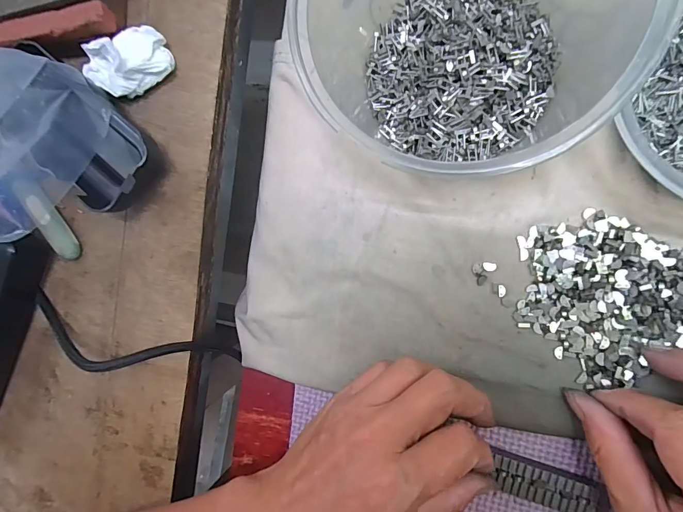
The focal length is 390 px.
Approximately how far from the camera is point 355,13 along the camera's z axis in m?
0.23

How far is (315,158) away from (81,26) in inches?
5.55

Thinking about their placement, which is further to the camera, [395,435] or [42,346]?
[42,346]

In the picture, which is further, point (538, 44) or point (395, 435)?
point (538, 44)

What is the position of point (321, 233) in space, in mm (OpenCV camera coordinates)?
(-12, -13, 232)

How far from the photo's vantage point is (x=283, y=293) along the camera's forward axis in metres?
0.24

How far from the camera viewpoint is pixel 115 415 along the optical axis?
0.781 feet

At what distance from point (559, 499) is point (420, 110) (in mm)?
214

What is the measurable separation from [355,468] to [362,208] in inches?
5.26

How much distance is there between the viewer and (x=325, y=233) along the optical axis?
23.1cm

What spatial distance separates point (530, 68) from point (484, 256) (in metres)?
0.10

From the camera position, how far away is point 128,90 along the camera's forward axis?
21.7 cm

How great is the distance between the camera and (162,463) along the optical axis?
0.763ft

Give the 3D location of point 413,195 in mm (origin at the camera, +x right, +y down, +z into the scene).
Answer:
(41, -34, 217)

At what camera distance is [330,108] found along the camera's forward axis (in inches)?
6.24

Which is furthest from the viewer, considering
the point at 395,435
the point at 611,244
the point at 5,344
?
the point at 5,344

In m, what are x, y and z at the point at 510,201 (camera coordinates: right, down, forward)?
(0.091, -0.029, 0.206)

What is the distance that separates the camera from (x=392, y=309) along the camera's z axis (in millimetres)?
222

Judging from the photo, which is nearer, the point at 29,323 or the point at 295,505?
the point at 295,505

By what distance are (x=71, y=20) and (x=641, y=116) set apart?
294 millimetres

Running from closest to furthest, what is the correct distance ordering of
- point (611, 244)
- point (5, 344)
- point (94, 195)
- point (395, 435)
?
point (395, 435), point (611, 244), point (94, 195), point (5, 344)

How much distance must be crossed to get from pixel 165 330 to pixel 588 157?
0.826 ft

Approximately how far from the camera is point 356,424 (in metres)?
0.18
